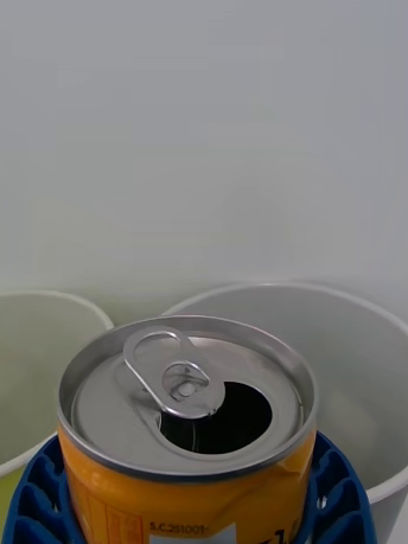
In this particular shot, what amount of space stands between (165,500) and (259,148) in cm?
28.3

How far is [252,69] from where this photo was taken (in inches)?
11.98

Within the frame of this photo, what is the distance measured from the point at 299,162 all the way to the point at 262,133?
0.034 meters

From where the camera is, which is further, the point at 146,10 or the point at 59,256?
the point at 59,256

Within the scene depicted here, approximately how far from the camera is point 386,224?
0.353 meters

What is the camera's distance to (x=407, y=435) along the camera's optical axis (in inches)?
12.09

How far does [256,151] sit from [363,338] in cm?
16.0

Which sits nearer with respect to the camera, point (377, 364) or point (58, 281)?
point (377, 364)

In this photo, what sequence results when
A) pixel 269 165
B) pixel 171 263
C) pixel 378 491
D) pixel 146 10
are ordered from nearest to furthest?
pixel 378 491
pixel 146 10
pixel 269 165
pixel 171 263

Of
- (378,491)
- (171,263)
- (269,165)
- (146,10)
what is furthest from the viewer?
(171,263)

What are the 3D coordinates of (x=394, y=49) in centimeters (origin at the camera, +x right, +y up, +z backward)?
(11.8, 13.8, -29.2)

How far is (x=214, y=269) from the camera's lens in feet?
1.266

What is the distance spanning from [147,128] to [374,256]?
19.8 centimetres

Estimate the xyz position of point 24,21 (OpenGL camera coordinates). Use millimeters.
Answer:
(-118, 164, -299)

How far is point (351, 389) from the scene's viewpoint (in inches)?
14.57

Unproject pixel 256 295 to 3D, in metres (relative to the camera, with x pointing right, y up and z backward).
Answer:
(0.043, -0.020, -0.390)

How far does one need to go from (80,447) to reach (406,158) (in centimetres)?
31.1

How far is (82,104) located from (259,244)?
0.547 feet

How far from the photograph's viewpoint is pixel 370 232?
358 mm

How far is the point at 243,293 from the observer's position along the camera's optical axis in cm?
39.1

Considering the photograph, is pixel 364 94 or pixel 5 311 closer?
pixel 364 94

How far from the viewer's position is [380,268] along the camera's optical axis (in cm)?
37.3

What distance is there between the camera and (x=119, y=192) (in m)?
0.356
